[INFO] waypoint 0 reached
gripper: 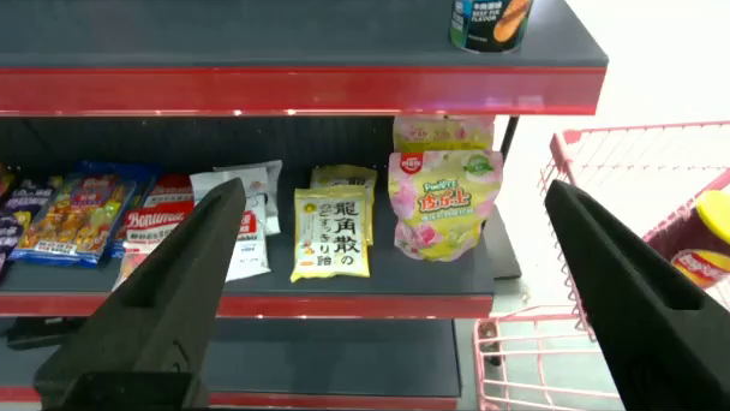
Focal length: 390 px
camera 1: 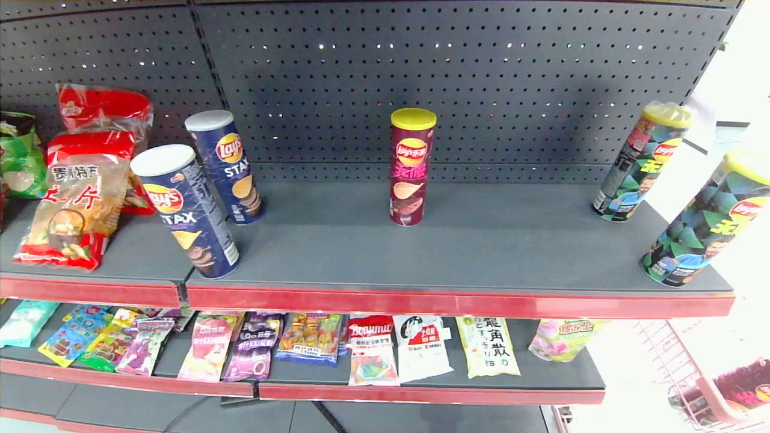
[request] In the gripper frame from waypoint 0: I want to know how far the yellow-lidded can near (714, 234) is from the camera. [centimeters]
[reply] 35.9cm
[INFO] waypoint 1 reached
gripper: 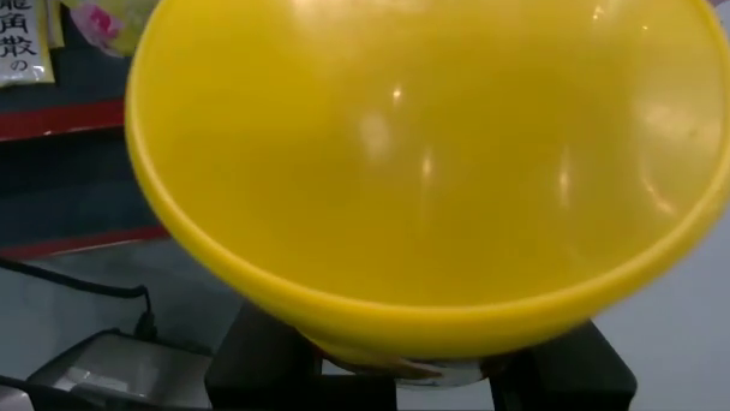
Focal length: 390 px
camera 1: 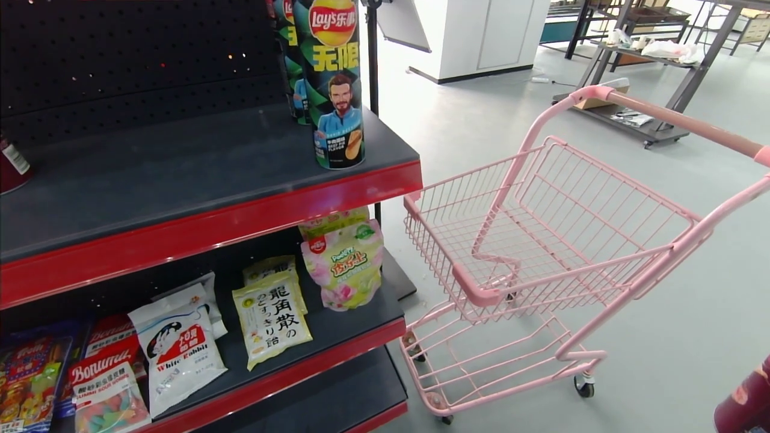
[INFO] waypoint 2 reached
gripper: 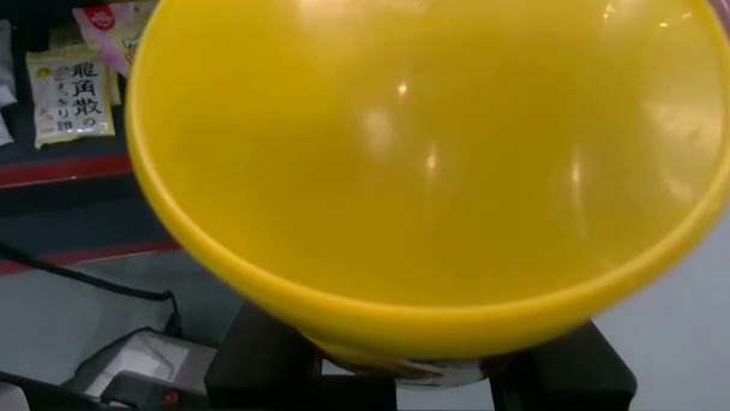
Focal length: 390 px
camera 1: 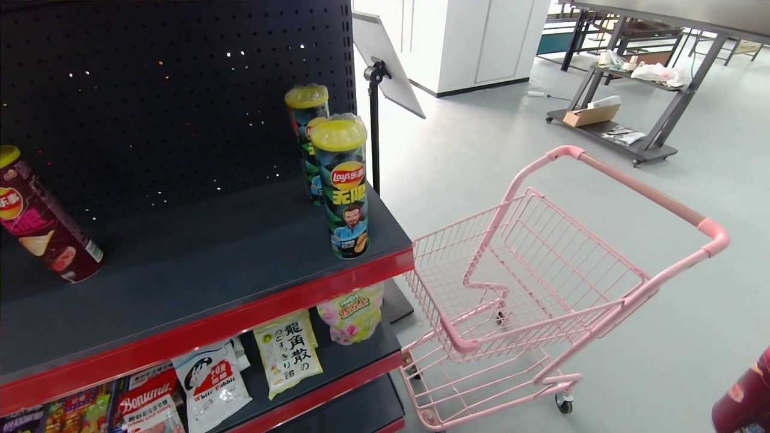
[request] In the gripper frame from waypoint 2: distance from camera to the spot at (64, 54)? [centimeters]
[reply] 73.3cm
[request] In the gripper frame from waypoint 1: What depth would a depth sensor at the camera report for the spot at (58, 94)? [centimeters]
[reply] 56.5cm
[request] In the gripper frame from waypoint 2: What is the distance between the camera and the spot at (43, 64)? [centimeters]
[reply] 72.2cm
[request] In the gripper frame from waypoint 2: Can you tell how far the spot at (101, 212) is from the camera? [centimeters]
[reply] 107.0cm
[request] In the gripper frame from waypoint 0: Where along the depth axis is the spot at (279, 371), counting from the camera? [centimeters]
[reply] 95.8cm
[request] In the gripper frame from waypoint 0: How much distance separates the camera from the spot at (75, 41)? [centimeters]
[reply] 36.6cm
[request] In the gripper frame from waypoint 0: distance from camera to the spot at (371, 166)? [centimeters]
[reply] 82.6cm
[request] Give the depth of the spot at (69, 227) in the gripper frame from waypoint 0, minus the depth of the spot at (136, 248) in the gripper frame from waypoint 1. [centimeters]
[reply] -27.9cm
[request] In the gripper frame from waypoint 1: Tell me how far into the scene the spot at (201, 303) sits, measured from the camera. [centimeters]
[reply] 96.7cm
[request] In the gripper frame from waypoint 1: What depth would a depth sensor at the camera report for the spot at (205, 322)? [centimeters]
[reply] 95.8cm
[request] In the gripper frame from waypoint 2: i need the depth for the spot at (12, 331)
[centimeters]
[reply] 103.6cm
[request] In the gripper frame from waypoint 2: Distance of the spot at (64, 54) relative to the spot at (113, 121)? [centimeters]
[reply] 16.2cm
